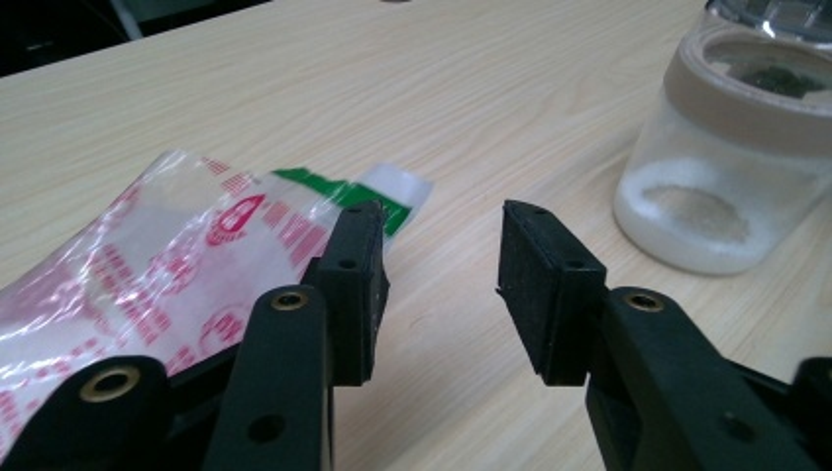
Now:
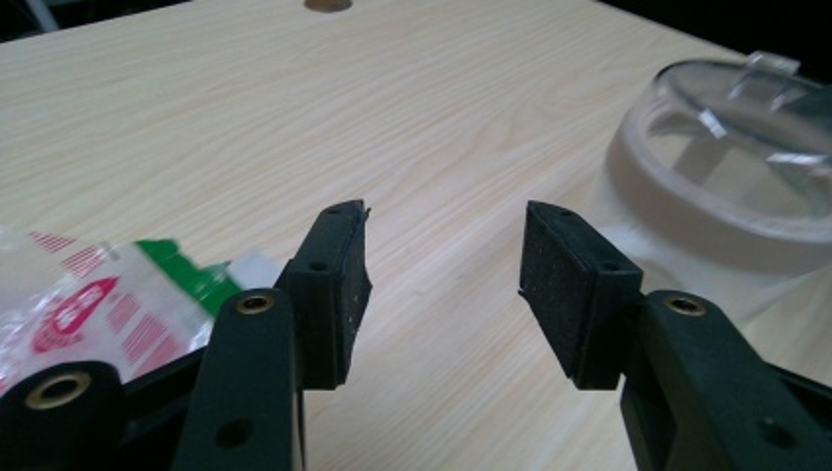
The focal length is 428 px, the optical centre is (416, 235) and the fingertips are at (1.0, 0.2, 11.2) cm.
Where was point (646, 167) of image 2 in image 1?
[709, 79]
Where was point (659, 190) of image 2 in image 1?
[726, 95]
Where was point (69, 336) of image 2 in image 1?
[235, 233]
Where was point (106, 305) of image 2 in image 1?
[261, 210]
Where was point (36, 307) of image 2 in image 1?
[201, 218]
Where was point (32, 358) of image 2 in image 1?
[208, 249]
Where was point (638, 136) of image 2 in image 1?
[696, 58]
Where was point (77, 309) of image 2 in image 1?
[237, 215]
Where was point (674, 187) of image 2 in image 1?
[739, 91]
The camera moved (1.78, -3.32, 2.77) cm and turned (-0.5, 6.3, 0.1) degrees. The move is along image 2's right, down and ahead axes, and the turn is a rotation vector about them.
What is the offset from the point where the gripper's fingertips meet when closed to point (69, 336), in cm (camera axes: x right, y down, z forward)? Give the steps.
Same point in image 1: (235, 233)
Lens distortion: small
Corrected for the turn = (235, 233) rotated by (0.5, -6.3, -0.1) degrees = (177, 229)
Shift in x = 177 - 69 = 108 px
Pixels from centre = 177 - 416 = -239 px
Depth = (focal length * move right - pixels from centre * move ahead) / shift = (428 * 1.78 - (-239) * 2.77) / 108 = (761.84 - (-662.03)) / 108 = 1423.87 / 108 = 13.2 cm
Right of the camera = (x - centre x) * depth / focal length = (69 - 416) * 13.2 / 428 = -10.7 cm
Down from the camera = (y - centre y) * depth / focal length = (336 - 235) * 13.2 / 428 = 3.1 cm
Offset = (right, down, depth) - fingertips = (-10.7, 3.1, 13.2) - (1.0, 0.2, 11.2) = (-11.7, 2.9, 2.0) cm
Would the fingertips close on that exact spot? no
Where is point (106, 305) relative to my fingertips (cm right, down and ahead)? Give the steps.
Same point in image 1: (261, 210)
Lens distortion: small
Corrected for the turn = (261, 210) rotated by (0.5, -6.3, -0.1) degrees = (205, 205)
Shift in y = 205 - 305 = -100 px
Pixels from centre = 205 - 235 = -30 px
Depth = (focal length * move down - pixels from centre * move ahead) / shift = (428 * (-3.32) - (-30) * 2.77) / (-100) = (-1420.96 - (-83.1)) / (-100) = -1337.86 / (-100) = 13.4 cm
Right of the camera = (x - centre x) * depth / focal length = (106 - 416) * 13.4 / 428 = -9.7 cm
Down from the camera = (y - centre y) * depth / focal length = (305 - 235) * 13.4 / 428 = 2.2 cm
Offset = (right, down, depth) - fingertips = (-9.7, 2.2, 13.4) - (1.0, 0.2, 11.2) = (-10.7, 2.0, 2.2) cm
Would the fingertips close on that exact spot? no
